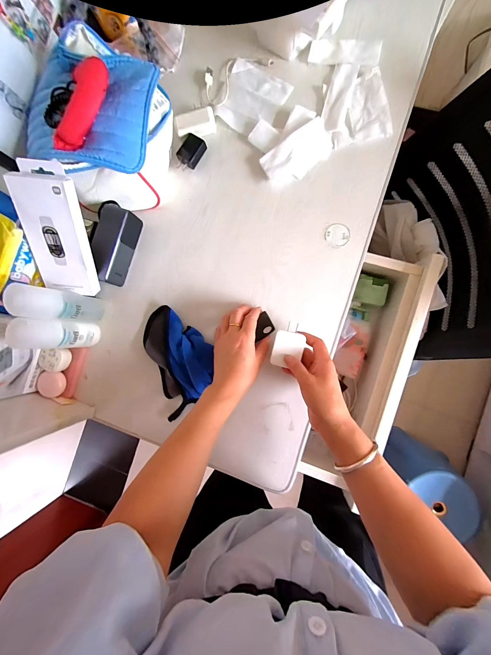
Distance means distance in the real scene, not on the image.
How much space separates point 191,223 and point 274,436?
411 mm

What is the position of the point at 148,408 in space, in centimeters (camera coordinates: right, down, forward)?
(-17.8, 14.8, 47.5)

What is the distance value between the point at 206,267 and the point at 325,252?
0.212 meters

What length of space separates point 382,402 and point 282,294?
26.1cm

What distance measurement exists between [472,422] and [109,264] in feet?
4.808

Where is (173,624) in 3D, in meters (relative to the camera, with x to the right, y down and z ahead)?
(-0.057, 0.237, 0.208)

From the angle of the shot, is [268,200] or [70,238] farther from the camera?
[268,200]

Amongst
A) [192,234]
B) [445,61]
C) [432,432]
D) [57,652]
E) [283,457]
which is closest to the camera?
[57,652]

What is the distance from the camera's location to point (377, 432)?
445 mm

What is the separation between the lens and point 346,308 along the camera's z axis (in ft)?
1.442

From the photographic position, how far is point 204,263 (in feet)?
1.576

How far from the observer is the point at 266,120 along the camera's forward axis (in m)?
0.473

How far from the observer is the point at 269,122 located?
47.3 centimetres

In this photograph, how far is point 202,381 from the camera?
437 millimetres

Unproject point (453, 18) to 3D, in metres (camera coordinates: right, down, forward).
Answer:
(0.662, -0.985, 0.831)

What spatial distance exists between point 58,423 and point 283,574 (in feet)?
1.231

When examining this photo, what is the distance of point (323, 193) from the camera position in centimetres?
45.7

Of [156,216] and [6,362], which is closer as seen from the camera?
[6,362]

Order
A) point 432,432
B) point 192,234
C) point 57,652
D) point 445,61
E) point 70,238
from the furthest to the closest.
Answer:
point 432,432 → point 445,61 → point 192,234 → point 70,238 → point 57,652

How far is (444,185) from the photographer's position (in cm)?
51.4

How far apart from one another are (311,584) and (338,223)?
49.3 centimetres

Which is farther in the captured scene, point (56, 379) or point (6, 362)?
point (56, 379)

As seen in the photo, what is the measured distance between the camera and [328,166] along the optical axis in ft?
1.490
